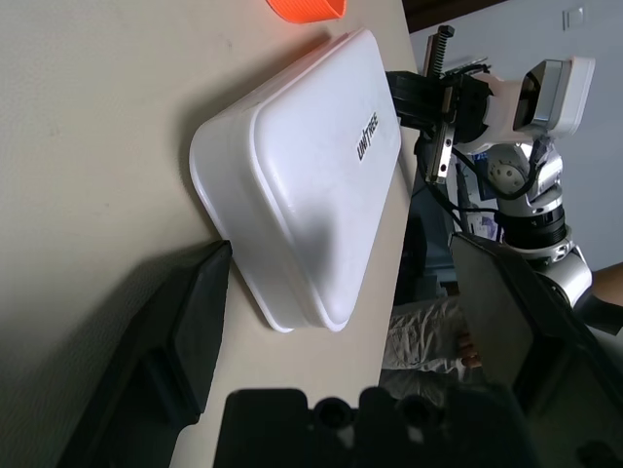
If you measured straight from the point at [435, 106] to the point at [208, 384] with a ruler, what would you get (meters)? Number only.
0.294

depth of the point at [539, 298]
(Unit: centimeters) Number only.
8.4

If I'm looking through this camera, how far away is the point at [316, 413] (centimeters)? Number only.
6.3

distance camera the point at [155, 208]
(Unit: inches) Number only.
4.7

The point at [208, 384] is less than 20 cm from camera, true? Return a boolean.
True

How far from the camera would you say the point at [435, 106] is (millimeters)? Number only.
319

